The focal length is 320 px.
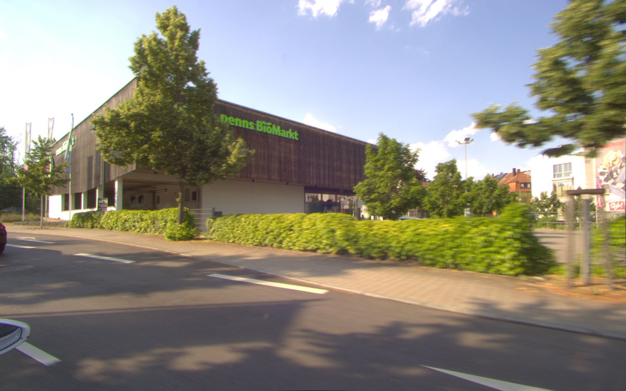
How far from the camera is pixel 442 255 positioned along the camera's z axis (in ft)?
23.0

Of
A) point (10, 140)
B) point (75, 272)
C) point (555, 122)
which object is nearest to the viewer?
point (555, 122)

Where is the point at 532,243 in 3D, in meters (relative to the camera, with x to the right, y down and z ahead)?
(4.35, 0.81, 6.34)

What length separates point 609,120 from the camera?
15.5 feet

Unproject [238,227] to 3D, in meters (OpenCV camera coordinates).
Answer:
(-2.77, 0.91, 11.82)

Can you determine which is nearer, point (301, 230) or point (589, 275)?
point (589, 275)

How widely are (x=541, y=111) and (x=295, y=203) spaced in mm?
28970

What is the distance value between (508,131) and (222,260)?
7.02 m

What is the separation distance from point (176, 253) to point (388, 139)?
13765 mm

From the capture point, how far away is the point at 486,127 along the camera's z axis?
5.56 metres

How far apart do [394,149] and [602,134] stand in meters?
13.3

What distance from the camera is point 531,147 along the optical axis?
5830mm

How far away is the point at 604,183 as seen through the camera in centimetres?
4997

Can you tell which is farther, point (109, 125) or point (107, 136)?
point (107, 136)

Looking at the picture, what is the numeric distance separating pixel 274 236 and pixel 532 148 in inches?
287

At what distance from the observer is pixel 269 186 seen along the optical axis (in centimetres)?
3179

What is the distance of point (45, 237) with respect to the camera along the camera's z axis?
1502 centimetres

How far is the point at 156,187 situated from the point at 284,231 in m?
27.2

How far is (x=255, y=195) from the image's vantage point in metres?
30.5

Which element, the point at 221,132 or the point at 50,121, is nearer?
the point at 221,132

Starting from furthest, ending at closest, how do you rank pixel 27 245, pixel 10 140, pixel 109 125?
1. pixel 10 140
2. pixel 27 245
3. pixel 109 125

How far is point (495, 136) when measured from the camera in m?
5.73

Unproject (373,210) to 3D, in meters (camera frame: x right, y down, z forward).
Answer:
(3.55, 0.52, 18.78)
